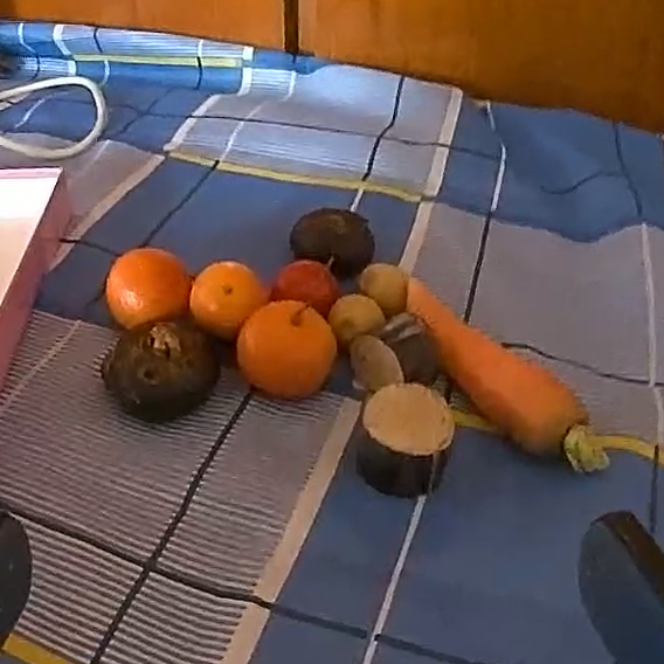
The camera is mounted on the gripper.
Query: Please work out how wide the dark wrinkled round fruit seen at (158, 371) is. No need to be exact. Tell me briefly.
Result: Just about 47mm.
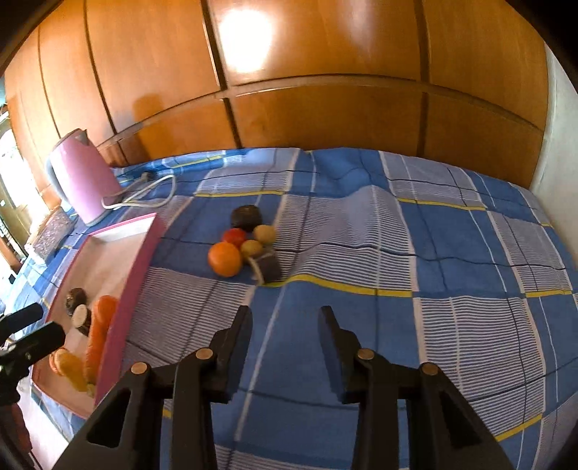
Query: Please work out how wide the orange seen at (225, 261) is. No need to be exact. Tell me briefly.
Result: Just about 34mm.
